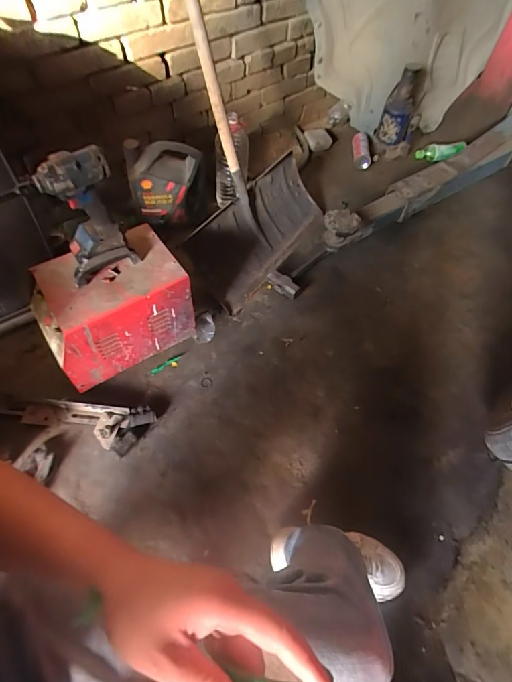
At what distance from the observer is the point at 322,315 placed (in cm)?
120.5

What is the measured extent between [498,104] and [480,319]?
3.144ft

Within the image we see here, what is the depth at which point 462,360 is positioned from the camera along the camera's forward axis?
3.652ft

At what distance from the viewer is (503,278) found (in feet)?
4.110

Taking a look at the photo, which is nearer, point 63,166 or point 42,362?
point 63,166

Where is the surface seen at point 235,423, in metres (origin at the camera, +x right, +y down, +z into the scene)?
(-0.052, 0.208, 1.001)

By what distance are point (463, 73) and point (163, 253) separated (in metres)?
1.737

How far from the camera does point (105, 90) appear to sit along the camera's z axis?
105.7 centimetres

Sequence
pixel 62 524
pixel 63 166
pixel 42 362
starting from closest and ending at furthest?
pixel 62 524, pixel 63 166, pixel 42 362

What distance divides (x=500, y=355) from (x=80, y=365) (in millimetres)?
1095

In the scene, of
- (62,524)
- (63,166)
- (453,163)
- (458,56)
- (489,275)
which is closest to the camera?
(62,524)

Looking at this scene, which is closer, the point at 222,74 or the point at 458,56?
the point at 222,74

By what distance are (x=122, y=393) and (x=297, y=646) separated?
86.2 centimetres

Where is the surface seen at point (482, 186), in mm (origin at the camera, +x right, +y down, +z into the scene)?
(826, -562, 1438)

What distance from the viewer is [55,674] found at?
1.162 ft

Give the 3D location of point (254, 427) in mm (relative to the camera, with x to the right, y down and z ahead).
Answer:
(-3, 218, 993)

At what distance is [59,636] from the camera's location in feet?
1.214

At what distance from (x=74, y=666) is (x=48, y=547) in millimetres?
168

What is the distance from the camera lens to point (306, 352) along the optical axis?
112.9 cm

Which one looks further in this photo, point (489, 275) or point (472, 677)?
point (489, 275)

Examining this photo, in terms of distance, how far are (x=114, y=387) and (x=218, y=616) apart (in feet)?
2.866

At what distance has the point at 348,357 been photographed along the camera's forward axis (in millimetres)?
1121

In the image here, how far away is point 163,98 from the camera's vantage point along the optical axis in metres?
1.138
